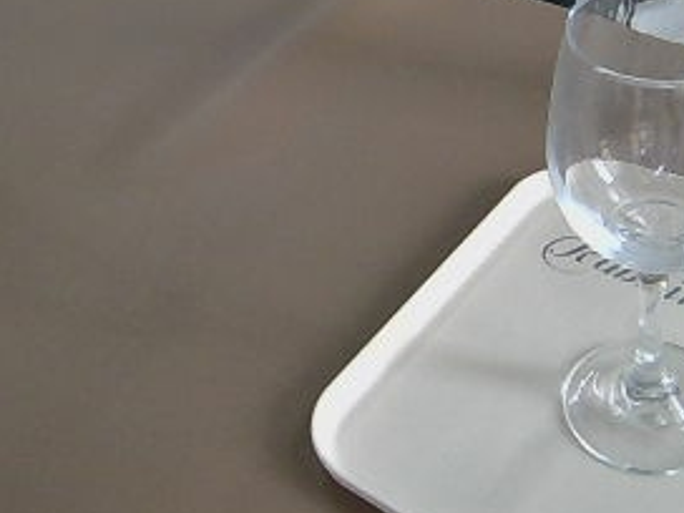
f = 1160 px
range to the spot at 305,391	54.8 centimetres
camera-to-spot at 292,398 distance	54.7 centimetres
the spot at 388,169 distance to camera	65.0 centimetres
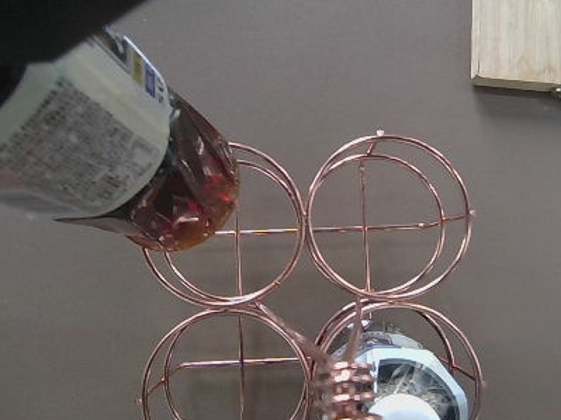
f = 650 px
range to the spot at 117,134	19.9 centimetres
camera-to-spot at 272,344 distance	45.4 centimetres
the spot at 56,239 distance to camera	46.8 centimetres
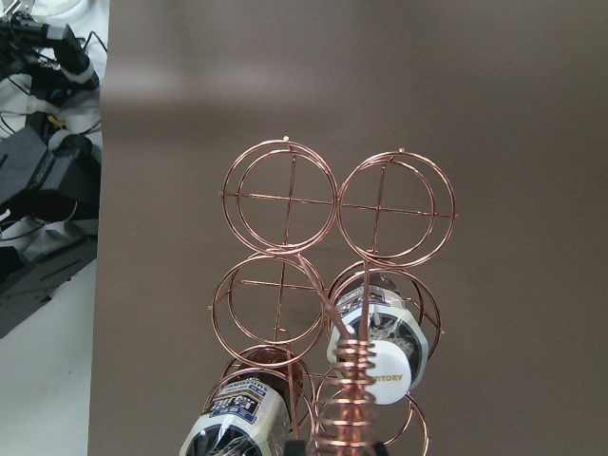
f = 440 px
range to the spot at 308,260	53.7 centimetres
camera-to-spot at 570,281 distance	51.0 centimetres
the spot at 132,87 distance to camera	55.8 centimetres
